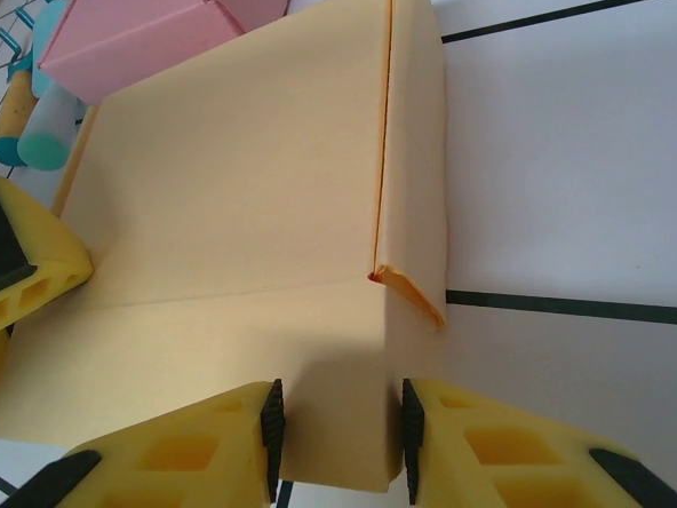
1. To point the jaws dead-on at the box seen at [230, 187], how much should they move horizontally and vertically in the gripper frame (mm)? A rough figure will do. Return JSON. Count right and up as positive.
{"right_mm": -33, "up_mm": 26}
2. How far must I push the gripper forward so the fingertips line up with the box seen at [230, 187] (mm)? A rough figure will do. Return JSON.
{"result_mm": 59}
